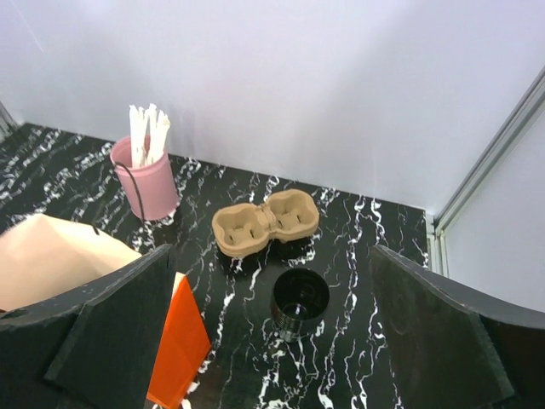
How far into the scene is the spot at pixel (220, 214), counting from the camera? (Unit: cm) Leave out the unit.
68.0
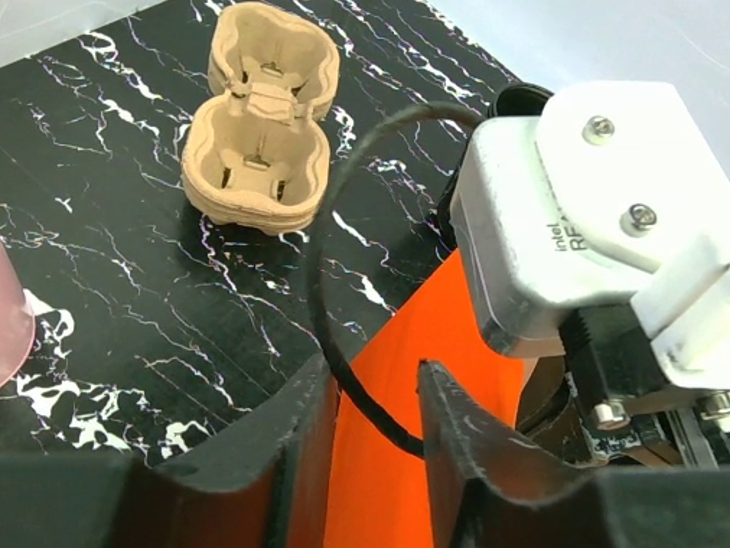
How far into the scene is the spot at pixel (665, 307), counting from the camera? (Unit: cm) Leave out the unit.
7.5
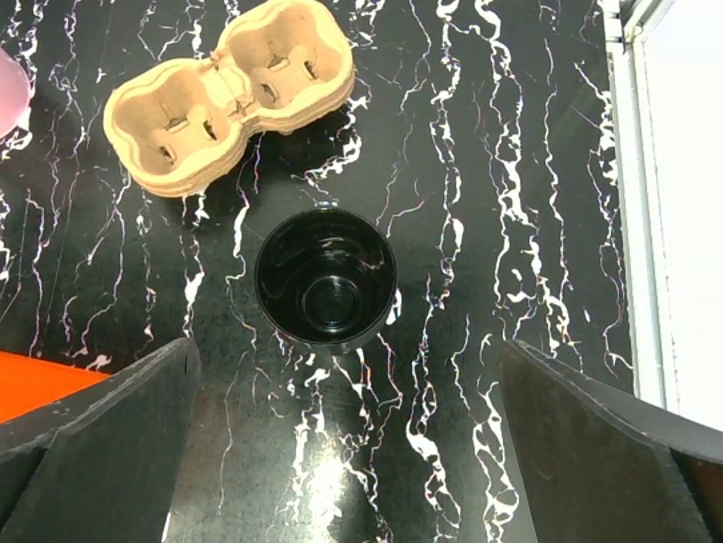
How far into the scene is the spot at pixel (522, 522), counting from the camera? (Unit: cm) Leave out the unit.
41.3
